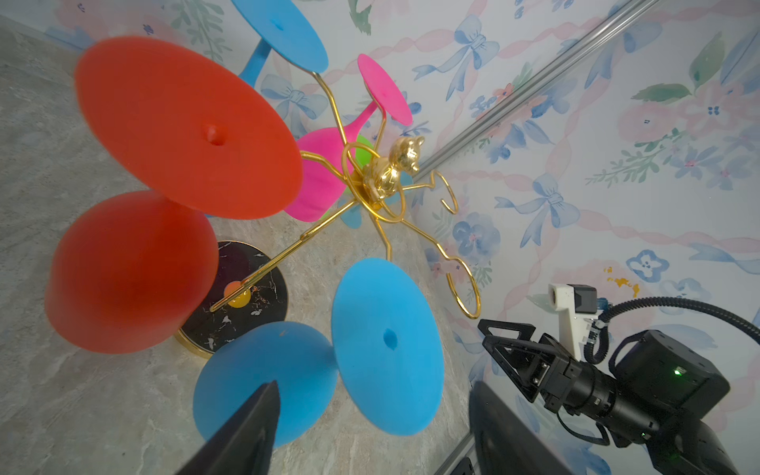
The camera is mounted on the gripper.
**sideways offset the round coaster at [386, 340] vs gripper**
right by 7 mm

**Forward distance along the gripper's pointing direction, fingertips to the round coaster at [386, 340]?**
roughly 37 mm

